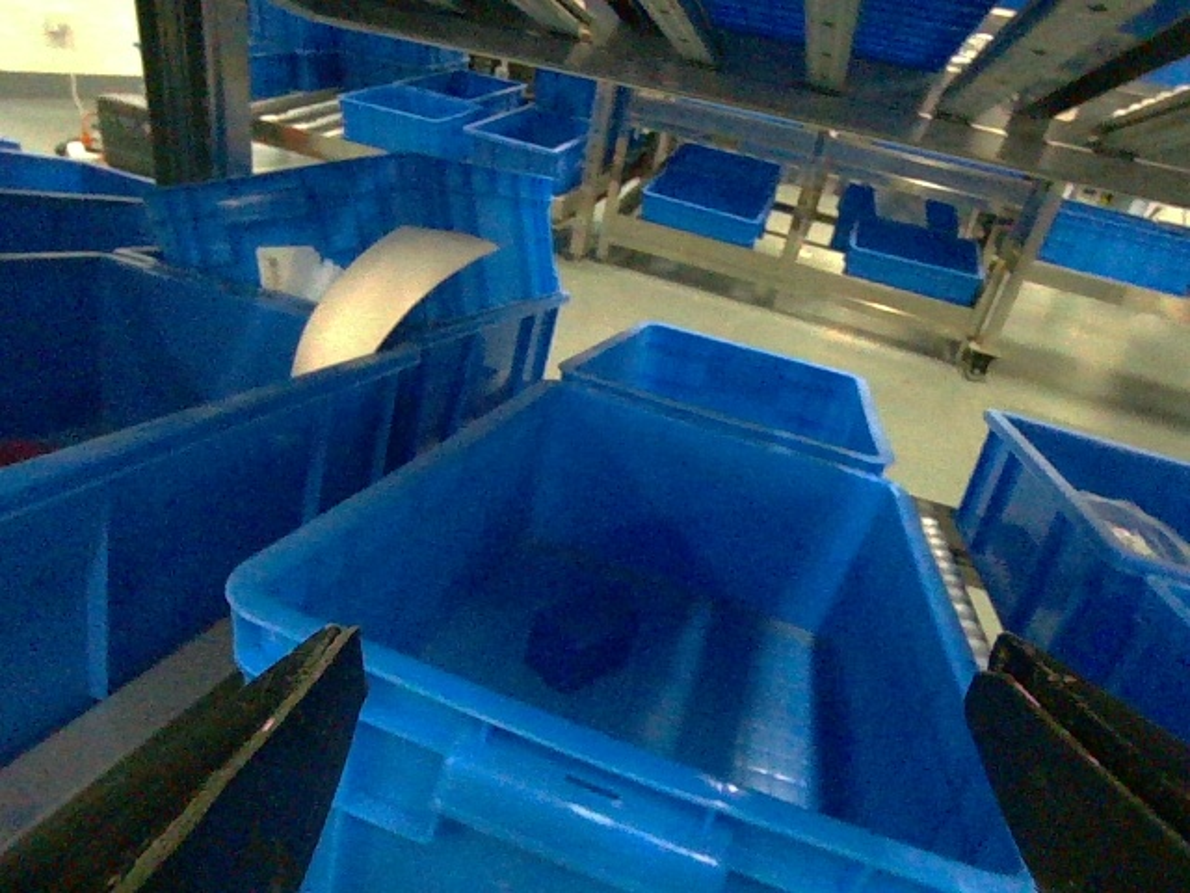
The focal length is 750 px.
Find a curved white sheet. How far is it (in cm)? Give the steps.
Position in the image: (382, 296)
Edge pixels: (292, 369), (453, 230)
Size in the image = sqrt((453 - 292)**2 + (369 - 230)**2) = 213 px
Real size ~ 19.1 cm
Depth = focal length * real size / size in the image = 750 * 19.1 / 213 = 67.3 cm
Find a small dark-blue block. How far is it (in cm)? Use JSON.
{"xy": [579, 644], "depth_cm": 50.9}
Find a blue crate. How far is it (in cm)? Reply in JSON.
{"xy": [614, 614], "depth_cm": 54.4}
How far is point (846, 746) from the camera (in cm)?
50.2
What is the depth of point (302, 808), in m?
0.084
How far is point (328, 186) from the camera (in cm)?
69.7
